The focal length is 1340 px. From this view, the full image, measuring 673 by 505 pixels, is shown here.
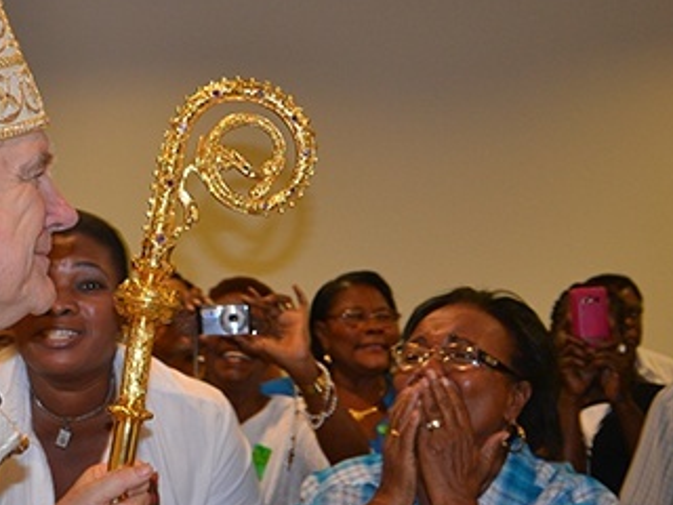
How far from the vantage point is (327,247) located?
7169 mm

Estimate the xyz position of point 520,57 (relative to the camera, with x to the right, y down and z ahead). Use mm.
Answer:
(972, -1034, 7267)

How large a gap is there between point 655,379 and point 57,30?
3545 mm

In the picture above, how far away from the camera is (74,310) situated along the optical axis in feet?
10.0

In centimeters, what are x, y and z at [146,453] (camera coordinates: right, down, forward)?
(-43, 46, 302)

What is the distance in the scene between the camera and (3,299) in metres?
1.74

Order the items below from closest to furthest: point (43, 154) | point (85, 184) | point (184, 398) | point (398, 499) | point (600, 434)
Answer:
point (43, 154) → point (398, 499) → point (184, 398) → point (600, 434) → point (85, 184)

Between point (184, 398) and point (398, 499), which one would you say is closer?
point (398, 499)

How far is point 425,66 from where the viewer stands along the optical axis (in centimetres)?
725

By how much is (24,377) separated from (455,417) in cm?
109

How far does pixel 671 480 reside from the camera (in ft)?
11.5

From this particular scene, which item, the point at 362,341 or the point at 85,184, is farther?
the point at 85,184

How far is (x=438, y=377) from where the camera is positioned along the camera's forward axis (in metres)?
2.76

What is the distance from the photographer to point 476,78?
7262 millimetres

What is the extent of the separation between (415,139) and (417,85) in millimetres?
292

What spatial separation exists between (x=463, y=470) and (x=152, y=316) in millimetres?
749

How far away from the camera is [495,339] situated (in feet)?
9.62

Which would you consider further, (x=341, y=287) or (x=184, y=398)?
(x=341, y=287)

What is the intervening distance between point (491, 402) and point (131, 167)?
4576 millimetres

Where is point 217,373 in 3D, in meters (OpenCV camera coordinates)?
(-0.43, 0.44, 4.87)

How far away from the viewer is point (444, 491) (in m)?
2.60

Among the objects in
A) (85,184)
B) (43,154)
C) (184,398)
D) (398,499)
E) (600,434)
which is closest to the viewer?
(43,154)

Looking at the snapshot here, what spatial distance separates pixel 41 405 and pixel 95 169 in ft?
13.5
